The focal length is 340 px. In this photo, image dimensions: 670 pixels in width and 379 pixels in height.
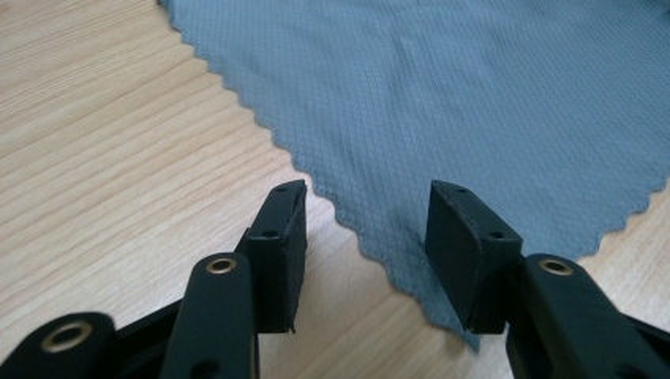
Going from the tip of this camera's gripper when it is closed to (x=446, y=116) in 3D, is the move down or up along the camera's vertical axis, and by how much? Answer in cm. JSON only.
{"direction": "up", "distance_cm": 3.8}

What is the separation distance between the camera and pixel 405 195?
120 millimetres

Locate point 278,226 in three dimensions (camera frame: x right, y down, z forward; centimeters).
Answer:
(-1.2, 0.8, 7.3)

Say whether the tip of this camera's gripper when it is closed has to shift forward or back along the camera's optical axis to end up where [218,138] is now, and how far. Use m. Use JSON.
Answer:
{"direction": "forward", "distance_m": 0.020}

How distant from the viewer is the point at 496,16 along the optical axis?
17.6cm

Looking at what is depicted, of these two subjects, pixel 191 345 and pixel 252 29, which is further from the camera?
pixel 252 29

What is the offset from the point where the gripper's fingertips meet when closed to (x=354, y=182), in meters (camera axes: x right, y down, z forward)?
(-0.003, -0.010, 0.010)

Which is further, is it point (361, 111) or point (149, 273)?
point (361, 111)

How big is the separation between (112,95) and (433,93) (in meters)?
0.138

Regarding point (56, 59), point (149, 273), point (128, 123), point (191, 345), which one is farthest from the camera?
point (56, 59)

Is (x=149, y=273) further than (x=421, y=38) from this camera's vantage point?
No

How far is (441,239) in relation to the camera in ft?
0.279

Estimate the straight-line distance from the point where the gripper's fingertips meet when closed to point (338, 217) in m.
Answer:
0.009

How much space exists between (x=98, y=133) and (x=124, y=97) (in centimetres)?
2.0

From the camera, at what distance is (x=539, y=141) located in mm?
133

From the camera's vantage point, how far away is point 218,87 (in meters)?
0.148

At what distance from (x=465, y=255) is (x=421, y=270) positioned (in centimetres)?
3.4

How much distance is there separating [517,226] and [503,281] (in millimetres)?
52

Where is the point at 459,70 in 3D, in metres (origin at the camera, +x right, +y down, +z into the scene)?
(0.056, -0.054, 0.155)

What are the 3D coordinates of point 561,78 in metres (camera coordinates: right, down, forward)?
(0.101, -0.050, 0.152)

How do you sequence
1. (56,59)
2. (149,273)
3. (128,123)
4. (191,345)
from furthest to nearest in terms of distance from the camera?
1. (56,59)
2. (128,123)
3. (149,273)
4. (191,345)

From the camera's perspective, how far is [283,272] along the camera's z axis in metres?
0.070

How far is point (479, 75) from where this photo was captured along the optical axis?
0.153 meters

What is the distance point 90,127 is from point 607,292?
0.628 ft

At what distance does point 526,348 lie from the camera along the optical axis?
6.4 cm

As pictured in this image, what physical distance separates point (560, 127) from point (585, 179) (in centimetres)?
2.5

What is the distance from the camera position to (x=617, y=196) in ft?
0.395
